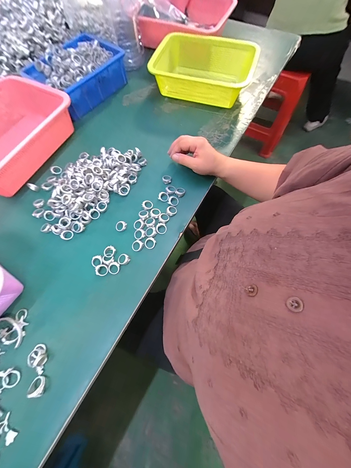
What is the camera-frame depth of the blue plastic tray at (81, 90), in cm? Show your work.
Edge pixels: (21, 72), (126, 83)
Actual size across the line of sight: about 30.3 cm
Size in the image = sqrt((126 - 21)^2 + (83 - 72)^2) = 106 px
Focal length: about 170 px
Distance = focal length * actual size / size in the image = 170 * 30.3 / 106 = 48.6 cm
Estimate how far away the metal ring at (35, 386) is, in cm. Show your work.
Edge pixels: (43, 375), (32, 398)
Actual size across the line of sight: about 4.0 cm
Size in the image = sqrt((43 - 32)^2 + (398 - 375)^2) = 25 px
Distance = focal length * actual size / size in the image = 170 * 4.0 / 25 = 27.2 cm
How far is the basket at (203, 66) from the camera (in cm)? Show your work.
Edge pixels: (149, 58), (252, 78)
Actual size across the line of sight: about 30.1 cm
Size in the image = sqrt((252 - 149)^2 + (78 - 58)^2) = 105 px
Distance = focal length * actual size / size in the image = 170 * 30.1 / 105 = 48.7 cm
